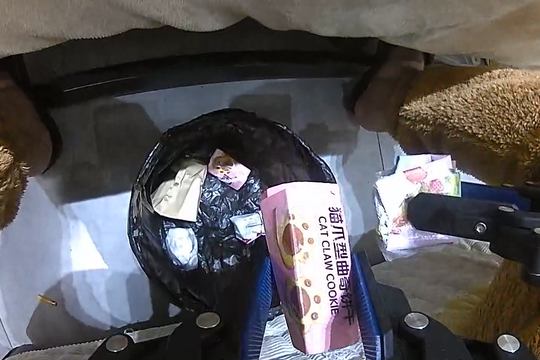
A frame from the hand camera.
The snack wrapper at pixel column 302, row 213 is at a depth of 11.0 centimetres.
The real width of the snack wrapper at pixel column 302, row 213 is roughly 2.9 centimetres.
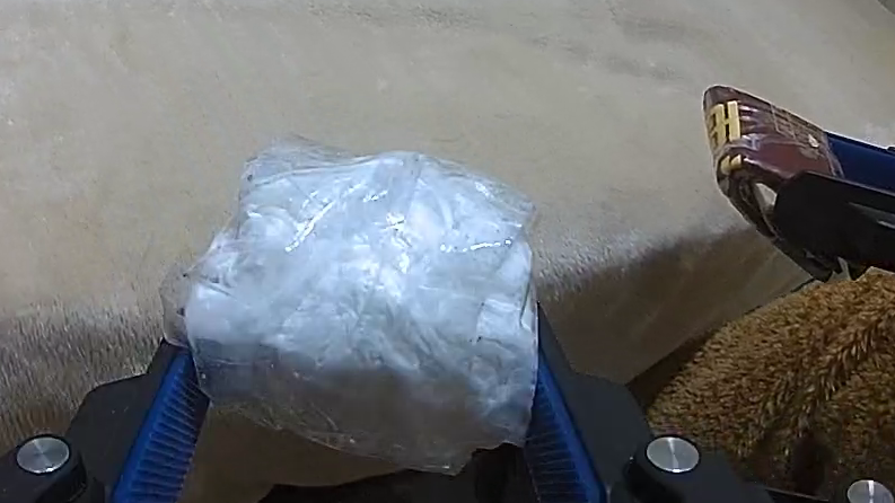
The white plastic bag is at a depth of 9.3 centimetres.
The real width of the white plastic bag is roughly 5.2 centimetres.
